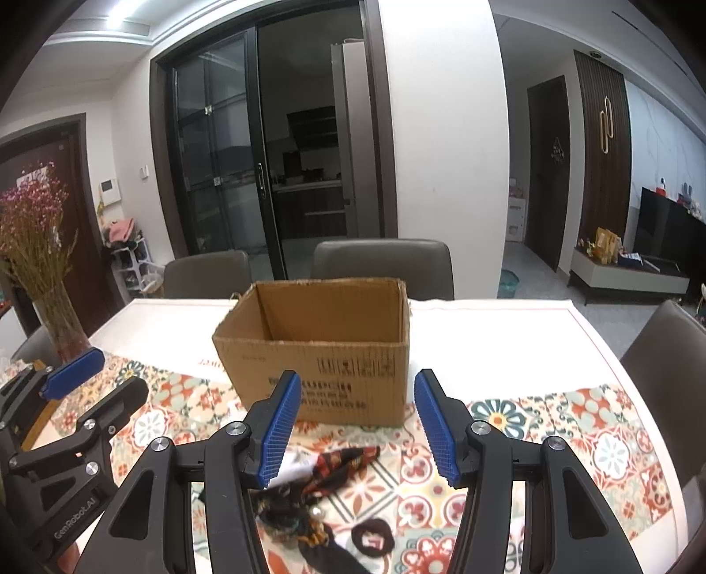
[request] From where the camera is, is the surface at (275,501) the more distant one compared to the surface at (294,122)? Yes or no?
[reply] No
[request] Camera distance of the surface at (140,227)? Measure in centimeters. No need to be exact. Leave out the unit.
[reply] 153
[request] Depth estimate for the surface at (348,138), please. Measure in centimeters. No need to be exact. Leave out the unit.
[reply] 134
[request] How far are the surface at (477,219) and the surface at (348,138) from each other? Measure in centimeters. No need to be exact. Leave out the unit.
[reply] 84
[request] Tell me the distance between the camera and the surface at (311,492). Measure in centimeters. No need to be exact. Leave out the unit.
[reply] 24
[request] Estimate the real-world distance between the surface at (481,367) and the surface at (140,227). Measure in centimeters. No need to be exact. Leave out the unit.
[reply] 227
